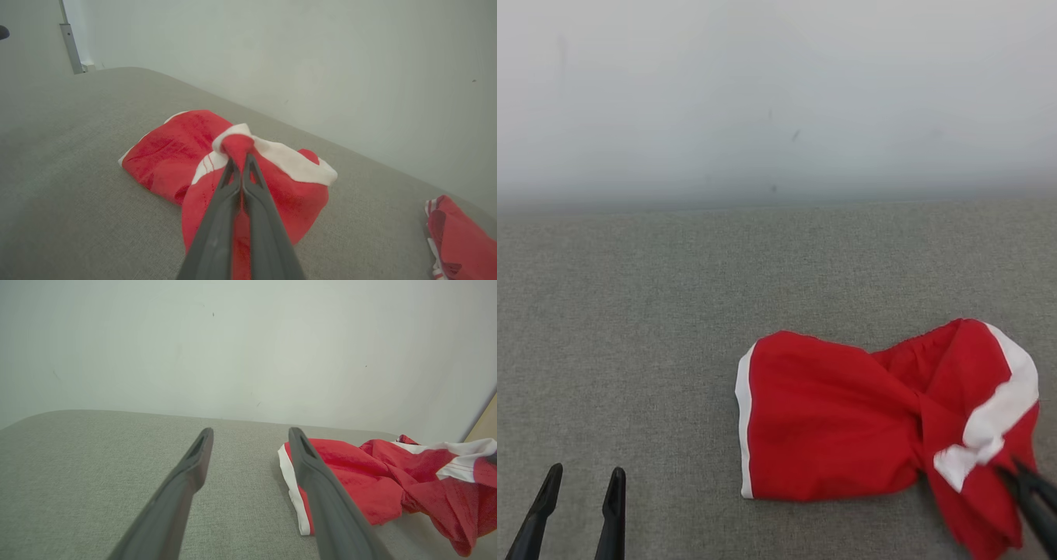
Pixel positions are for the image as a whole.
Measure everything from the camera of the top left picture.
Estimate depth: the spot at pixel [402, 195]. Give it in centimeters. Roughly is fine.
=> 30
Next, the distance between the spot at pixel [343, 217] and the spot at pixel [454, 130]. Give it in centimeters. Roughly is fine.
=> 39
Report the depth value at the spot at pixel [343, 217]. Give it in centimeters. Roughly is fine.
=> 23
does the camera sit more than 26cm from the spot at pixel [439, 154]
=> yes
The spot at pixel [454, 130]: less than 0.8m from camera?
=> yes
